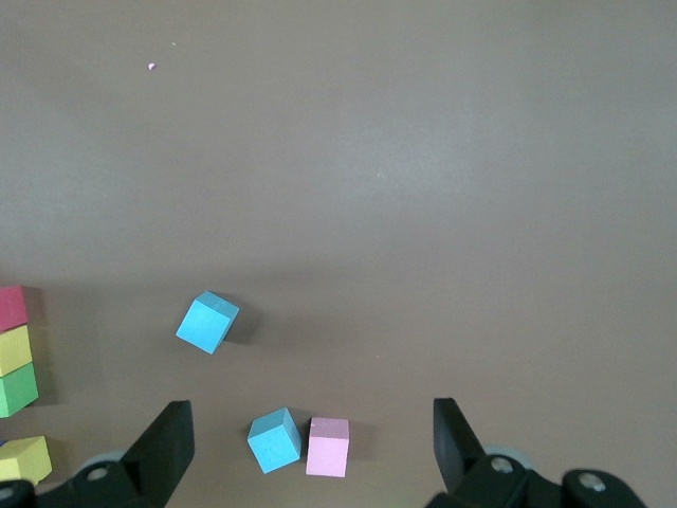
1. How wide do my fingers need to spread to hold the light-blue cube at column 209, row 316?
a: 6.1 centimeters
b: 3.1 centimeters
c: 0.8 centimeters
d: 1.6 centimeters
a
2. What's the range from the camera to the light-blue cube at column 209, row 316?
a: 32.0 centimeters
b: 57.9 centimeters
b
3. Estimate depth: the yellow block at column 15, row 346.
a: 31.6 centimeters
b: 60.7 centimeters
b
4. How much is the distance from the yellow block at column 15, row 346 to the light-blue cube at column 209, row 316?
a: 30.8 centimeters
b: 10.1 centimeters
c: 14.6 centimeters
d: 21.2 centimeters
a
